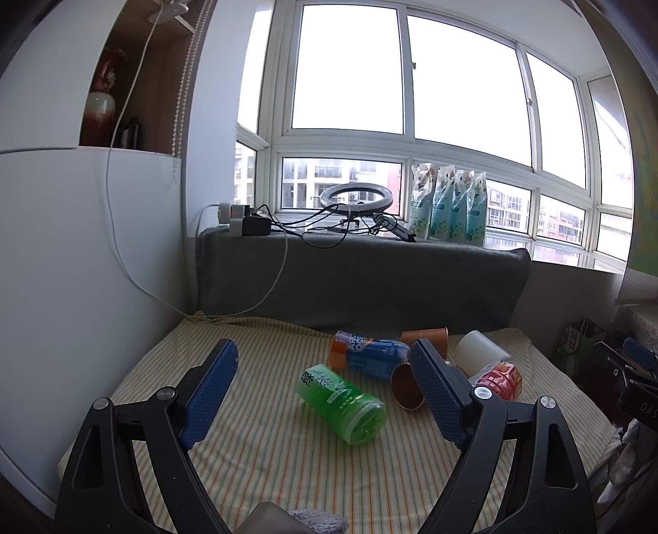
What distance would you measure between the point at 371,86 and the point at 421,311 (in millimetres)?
1202

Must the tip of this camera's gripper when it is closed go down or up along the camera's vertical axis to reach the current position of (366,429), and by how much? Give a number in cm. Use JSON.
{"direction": "down", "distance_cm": 14.5}

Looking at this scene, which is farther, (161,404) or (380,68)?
(380,68)

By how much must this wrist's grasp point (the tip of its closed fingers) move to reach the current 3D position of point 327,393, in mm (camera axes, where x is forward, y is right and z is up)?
(153, 4, -112)

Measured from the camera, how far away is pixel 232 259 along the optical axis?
21.63 inches

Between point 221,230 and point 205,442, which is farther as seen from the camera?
point 221,230

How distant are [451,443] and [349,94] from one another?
1.441 m

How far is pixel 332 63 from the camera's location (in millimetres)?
1037

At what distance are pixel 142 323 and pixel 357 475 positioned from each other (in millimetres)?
474

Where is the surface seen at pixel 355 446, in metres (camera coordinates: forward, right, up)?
(0.254, 0.038, -0.211)

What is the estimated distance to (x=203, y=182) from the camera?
60.2 cm

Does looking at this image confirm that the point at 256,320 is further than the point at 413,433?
Yes

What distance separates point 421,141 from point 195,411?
1.397 meters

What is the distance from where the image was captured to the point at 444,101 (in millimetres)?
1061

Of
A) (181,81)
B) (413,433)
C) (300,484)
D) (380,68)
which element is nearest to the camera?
(300,484)

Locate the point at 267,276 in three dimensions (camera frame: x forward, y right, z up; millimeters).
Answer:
(547, -126, -7)

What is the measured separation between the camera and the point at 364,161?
4.007 ft

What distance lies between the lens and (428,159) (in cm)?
113.9

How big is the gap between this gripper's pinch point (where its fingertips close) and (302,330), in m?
0.419

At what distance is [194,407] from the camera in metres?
0.068

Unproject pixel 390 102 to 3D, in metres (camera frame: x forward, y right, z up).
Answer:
(1.085, 0.351, 0.901)

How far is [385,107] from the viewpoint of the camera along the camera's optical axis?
3.600ft

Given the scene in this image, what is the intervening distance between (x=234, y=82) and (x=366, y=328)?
87.1 cm

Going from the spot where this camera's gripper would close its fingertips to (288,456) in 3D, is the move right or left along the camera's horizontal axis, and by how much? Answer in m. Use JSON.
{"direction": "left", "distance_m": 0.041}

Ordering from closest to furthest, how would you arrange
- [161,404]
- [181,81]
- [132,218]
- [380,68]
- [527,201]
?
[161,404]
[132,218]
[181,81]
[380,68]
[527,201]

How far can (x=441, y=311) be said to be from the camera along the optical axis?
21.49 inches

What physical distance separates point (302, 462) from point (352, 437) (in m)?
0.066
